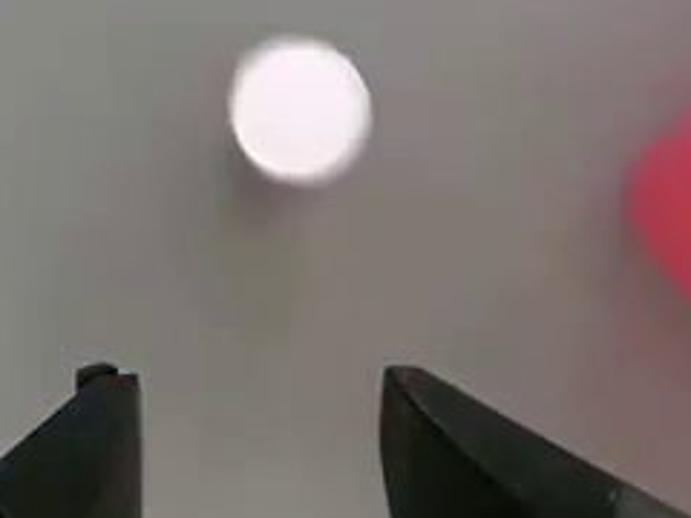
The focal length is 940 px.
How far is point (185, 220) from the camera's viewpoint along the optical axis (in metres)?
0.241

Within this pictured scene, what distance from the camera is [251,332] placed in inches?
9.54

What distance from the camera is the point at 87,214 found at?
0.239 metres

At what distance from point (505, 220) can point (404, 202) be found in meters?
0.026

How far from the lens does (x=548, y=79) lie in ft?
0.827

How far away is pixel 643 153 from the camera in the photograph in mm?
254

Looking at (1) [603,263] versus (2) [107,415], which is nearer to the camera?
(2) [107,415]

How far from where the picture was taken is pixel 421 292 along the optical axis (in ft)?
0.811

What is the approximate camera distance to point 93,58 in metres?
0.240

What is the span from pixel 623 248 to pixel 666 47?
0.173 ft

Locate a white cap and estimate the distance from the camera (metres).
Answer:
(303, 110), 0.183 metres

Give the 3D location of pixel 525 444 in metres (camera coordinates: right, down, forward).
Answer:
(0.016, 0.017, 0.089)

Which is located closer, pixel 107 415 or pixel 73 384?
pixel 107 415

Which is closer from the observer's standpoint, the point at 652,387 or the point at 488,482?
the point at 488,482

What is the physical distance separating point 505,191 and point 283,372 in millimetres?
74

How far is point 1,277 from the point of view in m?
0.236

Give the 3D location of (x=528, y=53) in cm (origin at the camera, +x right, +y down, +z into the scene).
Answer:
(4.6, -5.3, 25.2)

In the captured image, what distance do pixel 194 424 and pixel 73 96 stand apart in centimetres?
9.2
